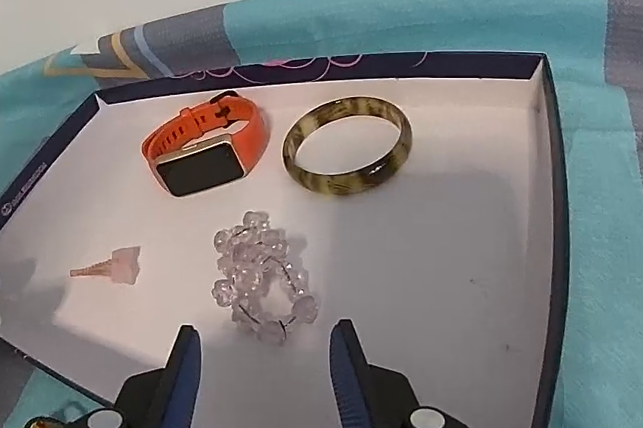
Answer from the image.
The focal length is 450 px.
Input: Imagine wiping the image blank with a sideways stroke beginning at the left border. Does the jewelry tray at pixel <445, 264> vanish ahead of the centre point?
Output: no
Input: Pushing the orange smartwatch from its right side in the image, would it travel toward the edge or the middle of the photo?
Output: the edge
